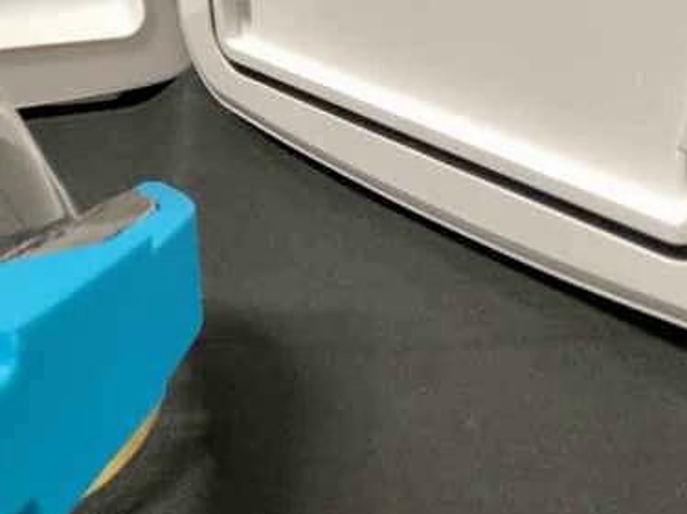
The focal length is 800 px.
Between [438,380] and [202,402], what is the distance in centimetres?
6.1

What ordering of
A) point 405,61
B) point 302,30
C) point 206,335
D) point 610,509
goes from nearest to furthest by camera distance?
point 610,509
point 206,335
point 405,61
point 302,30

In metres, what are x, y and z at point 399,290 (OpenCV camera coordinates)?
(0.017, 0.010, 0.239)

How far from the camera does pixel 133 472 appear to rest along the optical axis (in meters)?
0.185

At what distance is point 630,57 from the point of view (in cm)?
19.4

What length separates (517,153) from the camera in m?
0.226

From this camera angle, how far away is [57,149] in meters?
0.324

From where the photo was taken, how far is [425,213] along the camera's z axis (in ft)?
0.861

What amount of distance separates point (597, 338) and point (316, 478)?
3.49 inches

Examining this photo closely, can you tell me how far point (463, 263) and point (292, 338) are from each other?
6.2 cm

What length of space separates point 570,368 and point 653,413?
0.024m

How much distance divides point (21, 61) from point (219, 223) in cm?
13.3

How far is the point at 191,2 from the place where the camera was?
1.062 ft

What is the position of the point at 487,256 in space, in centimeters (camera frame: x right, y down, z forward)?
(4.5, 0.0, 25.1)

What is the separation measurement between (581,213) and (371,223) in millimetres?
76

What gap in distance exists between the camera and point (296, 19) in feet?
0.938

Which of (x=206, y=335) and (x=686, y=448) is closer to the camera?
(x=686, y=448)

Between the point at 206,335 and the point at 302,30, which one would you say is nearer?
the point at 206,335

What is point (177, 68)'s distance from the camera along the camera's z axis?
36.0cm

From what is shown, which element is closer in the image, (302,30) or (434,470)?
(434,470)

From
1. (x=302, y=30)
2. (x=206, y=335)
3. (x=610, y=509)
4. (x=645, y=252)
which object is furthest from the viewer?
(x=302, y=30)

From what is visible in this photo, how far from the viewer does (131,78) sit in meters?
0.356

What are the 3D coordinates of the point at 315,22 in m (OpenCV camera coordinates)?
(-0.010, -0.079, 0.279)
